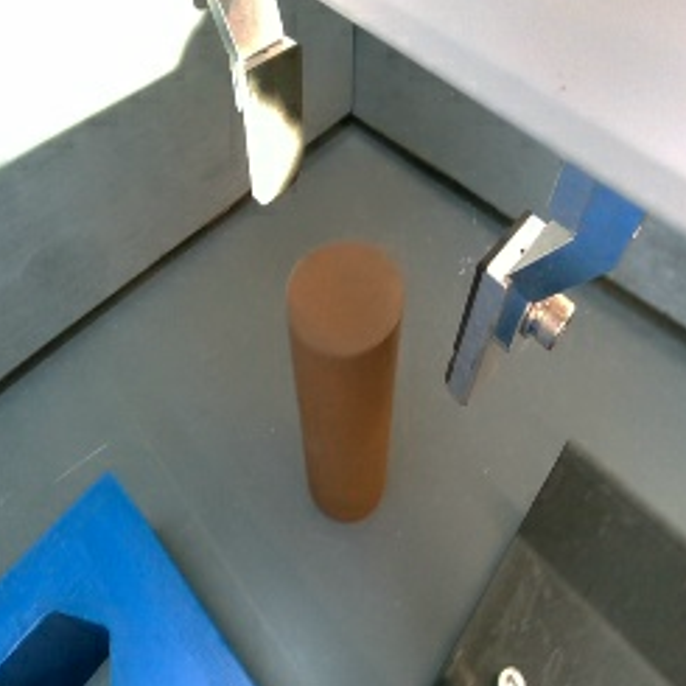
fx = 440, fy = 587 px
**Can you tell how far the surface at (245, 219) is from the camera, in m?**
about 0.326 m

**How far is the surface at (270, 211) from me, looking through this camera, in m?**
about 0.330 m

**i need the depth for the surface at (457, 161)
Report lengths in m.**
about 0.331 m

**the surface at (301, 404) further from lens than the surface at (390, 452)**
no

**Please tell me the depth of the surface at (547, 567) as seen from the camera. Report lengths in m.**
about 0.196 m

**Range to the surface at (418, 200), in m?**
about 0.335 m

